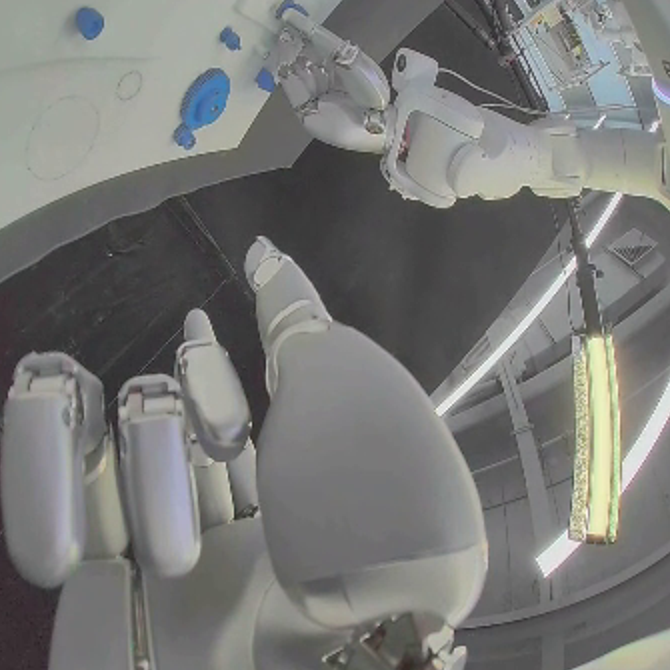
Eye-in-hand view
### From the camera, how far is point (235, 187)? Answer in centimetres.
91.5

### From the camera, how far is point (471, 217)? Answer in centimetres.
107.8

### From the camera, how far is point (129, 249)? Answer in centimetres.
65.6

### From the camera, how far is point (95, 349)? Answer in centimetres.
54.3

